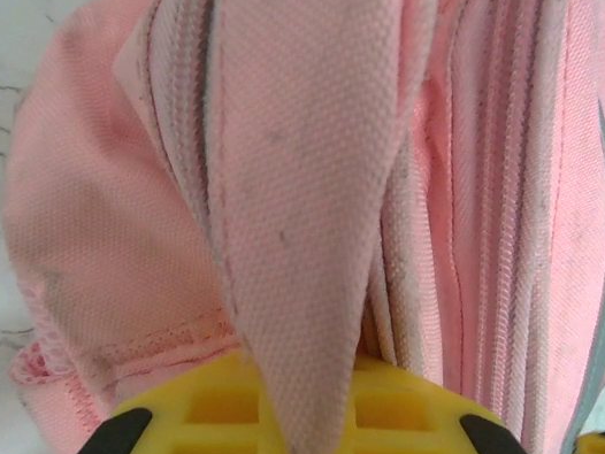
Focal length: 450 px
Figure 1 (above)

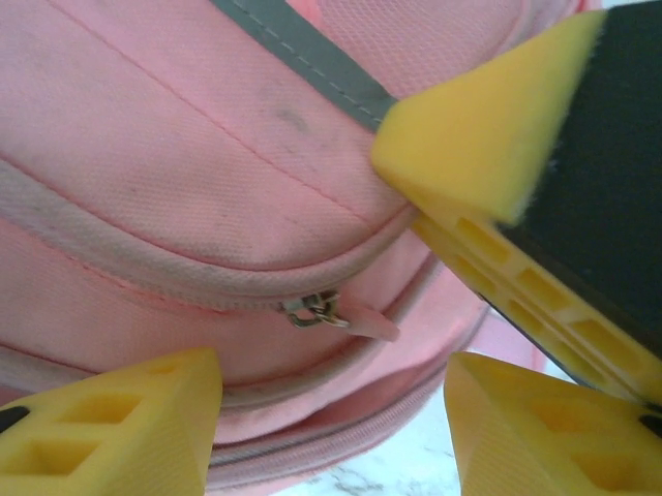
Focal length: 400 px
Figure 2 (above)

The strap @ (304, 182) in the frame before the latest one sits 5.7 centimeters from the camera.
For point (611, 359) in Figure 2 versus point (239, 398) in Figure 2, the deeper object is point (239, 398) in Figure 2.
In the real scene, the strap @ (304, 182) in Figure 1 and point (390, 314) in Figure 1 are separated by 2.9 centimeters, point to point.
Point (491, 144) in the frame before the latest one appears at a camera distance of 7.9 centimeters.
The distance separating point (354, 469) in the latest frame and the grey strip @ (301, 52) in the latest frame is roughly 20.8 centimeters.
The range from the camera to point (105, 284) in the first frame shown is 10.0 centimeters.
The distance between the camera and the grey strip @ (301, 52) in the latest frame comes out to 8.4 centimeters.
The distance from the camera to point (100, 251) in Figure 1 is 9.8 centimeters.
